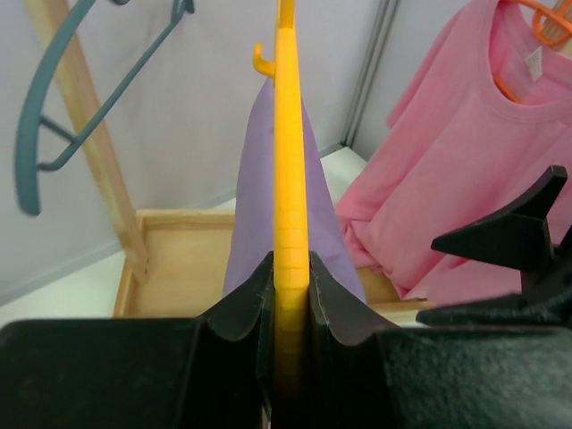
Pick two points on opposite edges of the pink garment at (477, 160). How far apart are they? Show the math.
True span ≈ 42.3 cm
Edge pixels: (401, 296), (543, 46)
Span in pixels = √((543 - 401)² + (296 - 46)²) = 288 px
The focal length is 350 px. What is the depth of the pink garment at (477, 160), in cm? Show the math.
Distance = focal length × true span / span in pixels = 350 × 42.3 / 288 = 51.4 cm
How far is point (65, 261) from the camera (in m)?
0.638
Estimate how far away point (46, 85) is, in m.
0.222
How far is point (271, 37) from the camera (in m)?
0.627
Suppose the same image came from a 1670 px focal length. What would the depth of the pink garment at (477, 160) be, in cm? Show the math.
Distance = focal length × true span / span in pixels = 1670 × 42.3 / 288 = 245.3 cm
